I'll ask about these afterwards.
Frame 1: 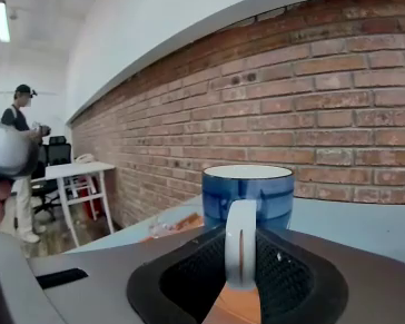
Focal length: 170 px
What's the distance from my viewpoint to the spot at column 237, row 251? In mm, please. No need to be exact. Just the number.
96

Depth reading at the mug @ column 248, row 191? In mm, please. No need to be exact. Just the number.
109

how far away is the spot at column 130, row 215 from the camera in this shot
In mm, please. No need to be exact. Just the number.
1482

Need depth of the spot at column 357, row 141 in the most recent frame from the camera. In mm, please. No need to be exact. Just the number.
349

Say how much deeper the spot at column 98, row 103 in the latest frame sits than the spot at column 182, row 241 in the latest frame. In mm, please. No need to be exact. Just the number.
1657

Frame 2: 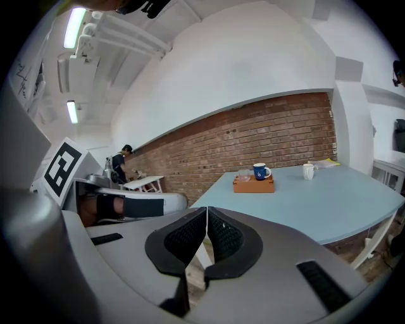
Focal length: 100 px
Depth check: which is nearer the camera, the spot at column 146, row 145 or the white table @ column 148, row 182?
white table @ column 148, row 182

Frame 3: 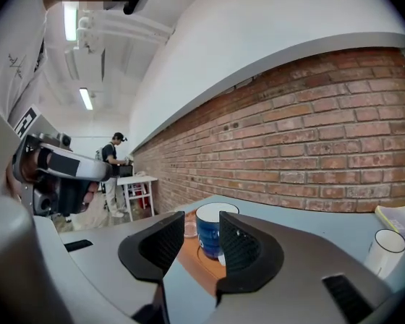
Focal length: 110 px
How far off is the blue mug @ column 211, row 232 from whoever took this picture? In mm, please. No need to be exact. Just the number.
147

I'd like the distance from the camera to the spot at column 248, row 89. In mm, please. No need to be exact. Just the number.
514

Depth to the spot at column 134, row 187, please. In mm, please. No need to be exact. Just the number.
1481

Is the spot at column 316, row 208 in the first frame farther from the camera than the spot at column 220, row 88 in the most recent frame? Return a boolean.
False

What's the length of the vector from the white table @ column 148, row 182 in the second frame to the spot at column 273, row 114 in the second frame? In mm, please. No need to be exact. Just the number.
1910

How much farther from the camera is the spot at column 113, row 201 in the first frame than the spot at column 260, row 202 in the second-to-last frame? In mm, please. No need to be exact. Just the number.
1348

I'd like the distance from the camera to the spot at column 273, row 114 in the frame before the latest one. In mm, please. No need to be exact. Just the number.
730

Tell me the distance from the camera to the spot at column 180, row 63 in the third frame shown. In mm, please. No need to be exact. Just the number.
760

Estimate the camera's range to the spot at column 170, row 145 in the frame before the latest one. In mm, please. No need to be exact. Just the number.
1418

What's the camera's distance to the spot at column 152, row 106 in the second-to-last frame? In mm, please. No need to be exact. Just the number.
1282

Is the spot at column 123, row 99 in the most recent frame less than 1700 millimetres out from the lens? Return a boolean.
False

